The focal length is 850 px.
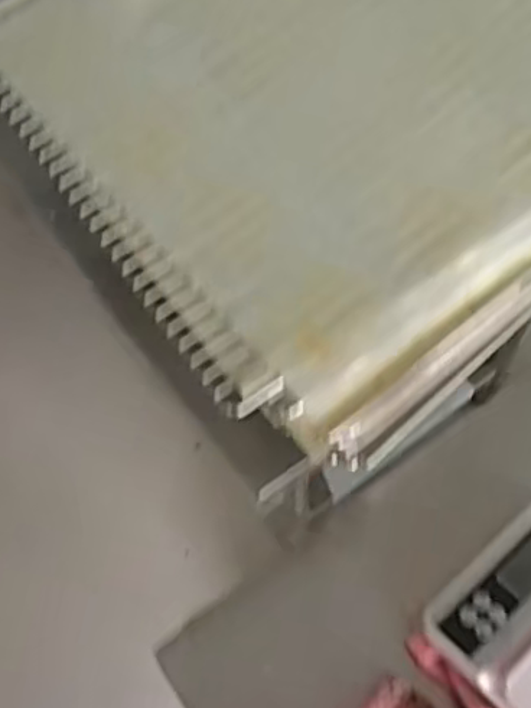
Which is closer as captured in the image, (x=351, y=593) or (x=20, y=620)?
(x=351, y=593)

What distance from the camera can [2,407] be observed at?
1.415 m

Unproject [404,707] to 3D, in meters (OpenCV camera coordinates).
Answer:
(0.099, 0.253, 0.584)

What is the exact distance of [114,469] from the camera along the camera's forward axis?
53.91 inches

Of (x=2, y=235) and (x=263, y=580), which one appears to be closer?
(x=263, y=580)

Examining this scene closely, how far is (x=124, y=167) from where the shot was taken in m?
0.600

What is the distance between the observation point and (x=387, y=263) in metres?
0.558

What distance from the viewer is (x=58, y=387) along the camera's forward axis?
4.595 feet

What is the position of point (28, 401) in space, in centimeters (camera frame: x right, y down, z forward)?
(-38.5, 8.0, 141.2)

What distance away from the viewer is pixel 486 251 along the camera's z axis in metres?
0.556

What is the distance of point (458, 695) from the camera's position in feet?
1.896

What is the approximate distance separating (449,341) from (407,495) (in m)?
0.160

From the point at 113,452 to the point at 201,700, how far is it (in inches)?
31.70

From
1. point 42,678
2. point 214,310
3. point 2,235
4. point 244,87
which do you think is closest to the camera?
point 214,310

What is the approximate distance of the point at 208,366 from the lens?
54.3cm

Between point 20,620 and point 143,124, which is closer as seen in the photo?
point 143,124

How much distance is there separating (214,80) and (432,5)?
0.549 ft

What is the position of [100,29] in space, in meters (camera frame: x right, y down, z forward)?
(-0.120, -0.237, 0.648)

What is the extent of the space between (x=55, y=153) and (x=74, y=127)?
2.3 centimetres

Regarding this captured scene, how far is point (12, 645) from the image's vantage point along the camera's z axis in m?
1.316

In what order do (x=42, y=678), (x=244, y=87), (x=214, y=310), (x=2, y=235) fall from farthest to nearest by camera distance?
1. (x=2, y=235)
2. (x=42, y=678)
3. (x=244, y=87)
4. (x=214, y=310)

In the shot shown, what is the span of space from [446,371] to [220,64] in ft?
0.893
